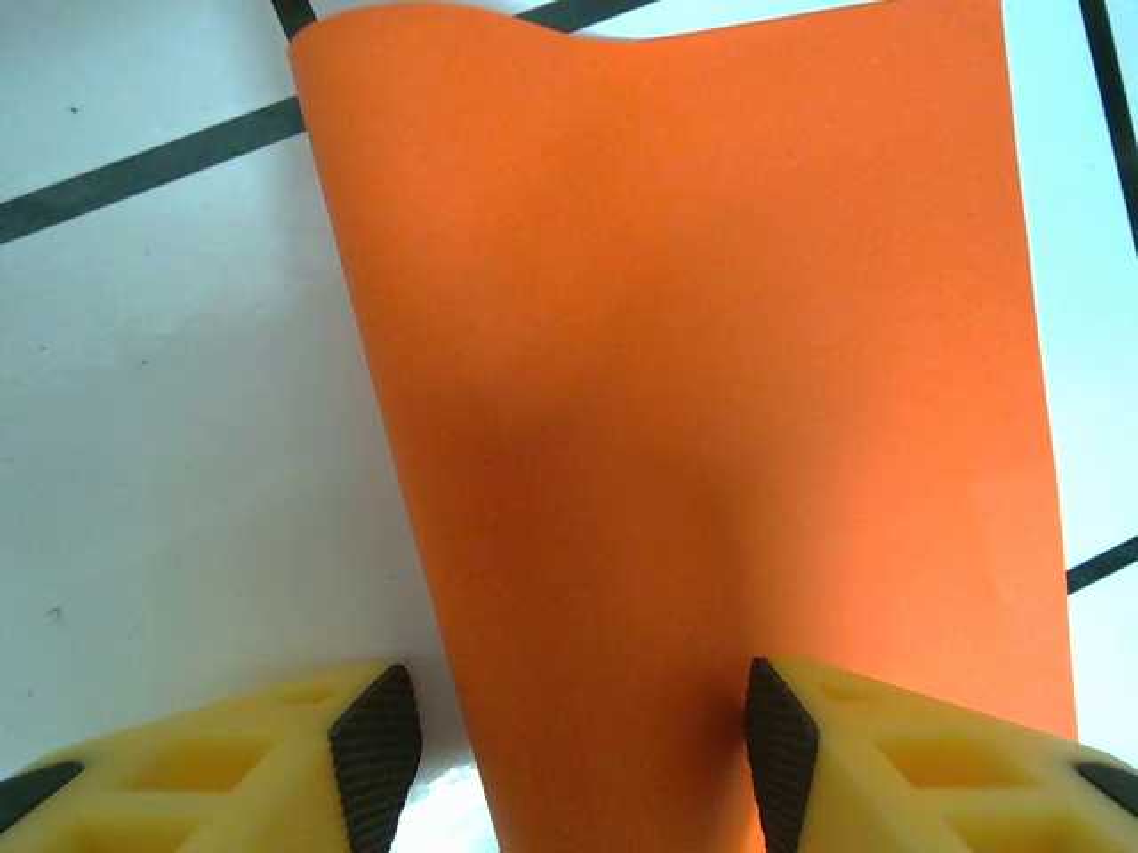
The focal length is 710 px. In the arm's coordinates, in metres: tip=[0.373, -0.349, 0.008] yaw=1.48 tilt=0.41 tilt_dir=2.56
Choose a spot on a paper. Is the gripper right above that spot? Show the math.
Paper: at (712, 391)
Where the gripper would land: (576, 686)
Gap right in the image ≈ 0.018 m
Gap up in the image ≈ 0.039 m
Image right, in the arm's axes = (cos(yaw), sin(yaw)) = (cos(1.48), sin(1.48)) = (0.091, 0.996)
Image up, in the arm's axes = (-sin(yaw), cos(yaw)) = (-0.996, 0.091)
Move = gap right * image right + gap up * image up = 0.018 * (0.091, 0.996) + 0.039 * (-0.996, 0.091) = (-0.037, 0.021) m
New position = tip + move = (0.373, -0.349) + (-0.037, 0.021) = (0.336, -0.328) m
Length of the move = sqrt((-0.037)^2 + 0.021^2) = 0.043 m
Lined up (within 0.02 m)? 0.043 >= 0.02, so no
